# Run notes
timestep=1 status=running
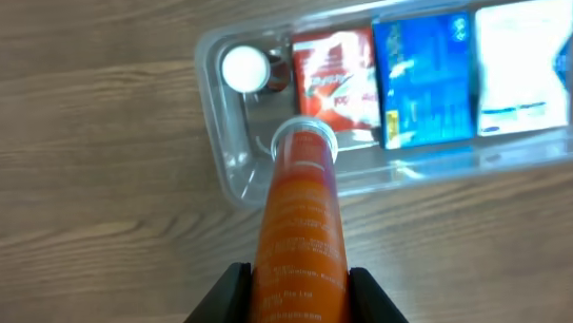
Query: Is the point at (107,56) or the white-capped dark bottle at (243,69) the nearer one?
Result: The white-capped dark bottle at (243,69)
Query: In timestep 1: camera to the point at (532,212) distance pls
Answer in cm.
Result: Approximately 36.5cm
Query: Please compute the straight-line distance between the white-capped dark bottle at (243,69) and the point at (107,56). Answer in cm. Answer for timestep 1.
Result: Approximately 19.1cm
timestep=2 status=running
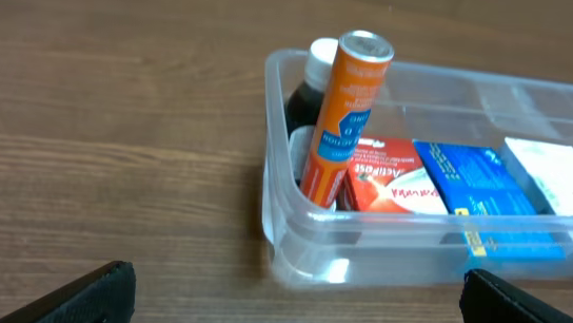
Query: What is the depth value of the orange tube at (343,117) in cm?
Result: Approximately 18.2cm
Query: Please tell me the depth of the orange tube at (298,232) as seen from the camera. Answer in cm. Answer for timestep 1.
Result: Approximately 9.2cm
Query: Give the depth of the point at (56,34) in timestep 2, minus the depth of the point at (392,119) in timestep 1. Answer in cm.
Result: 4.8cm
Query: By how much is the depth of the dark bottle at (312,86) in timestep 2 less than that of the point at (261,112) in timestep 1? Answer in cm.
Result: 13.5cm
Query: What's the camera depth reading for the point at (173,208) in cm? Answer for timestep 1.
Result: Approximately 37.4cm
